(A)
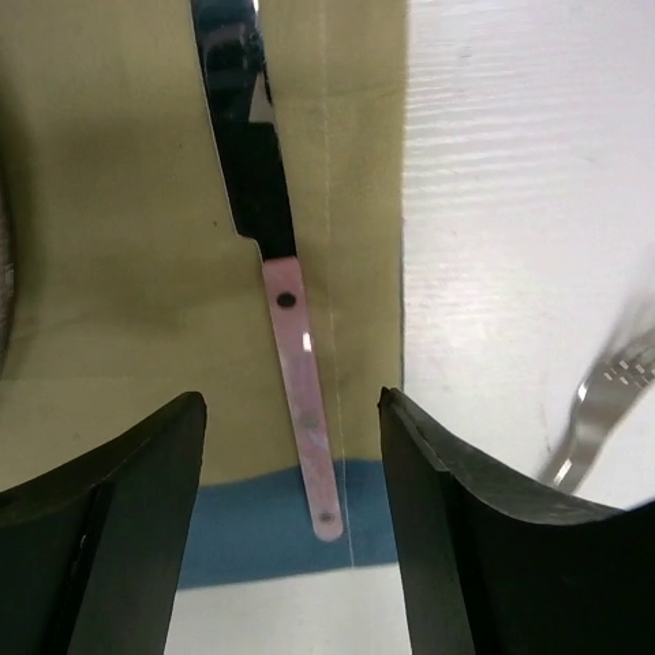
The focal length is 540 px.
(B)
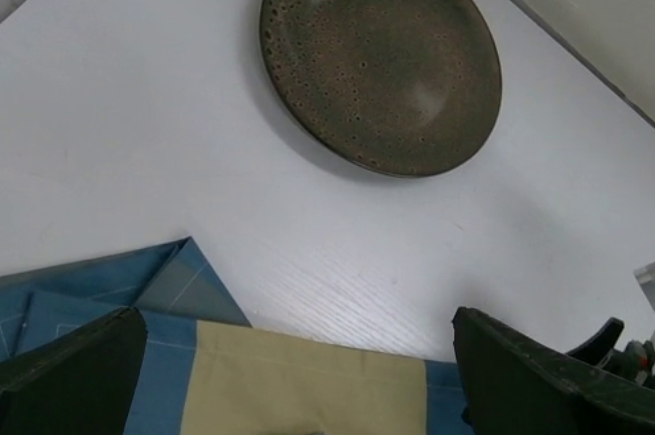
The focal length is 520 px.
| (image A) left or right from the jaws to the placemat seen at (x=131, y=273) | left |
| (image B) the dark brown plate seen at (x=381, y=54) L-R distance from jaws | right: 7 cm |
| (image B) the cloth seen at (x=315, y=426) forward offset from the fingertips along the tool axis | 7 cm |
